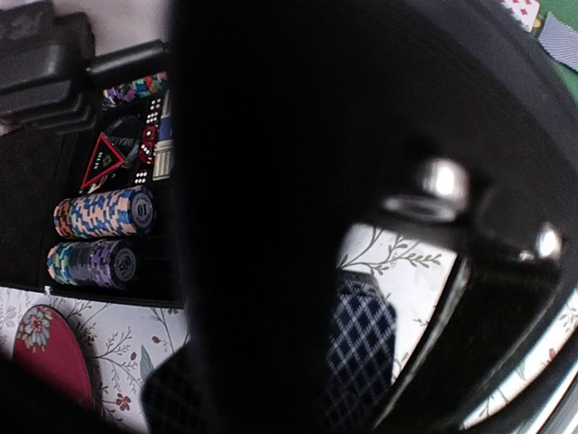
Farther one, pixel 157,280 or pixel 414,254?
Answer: Pixel 157,280.
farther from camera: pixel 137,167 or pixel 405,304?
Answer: Pixel 137,167.
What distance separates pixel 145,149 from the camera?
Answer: 255 mm.
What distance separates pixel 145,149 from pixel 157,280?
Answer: 117 mm.
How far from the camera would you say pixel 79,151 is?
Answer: 266 mm.
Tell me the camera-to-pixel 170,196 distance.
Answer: 240 mm.
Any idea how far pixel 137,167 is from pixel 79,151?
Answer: 86 mm.
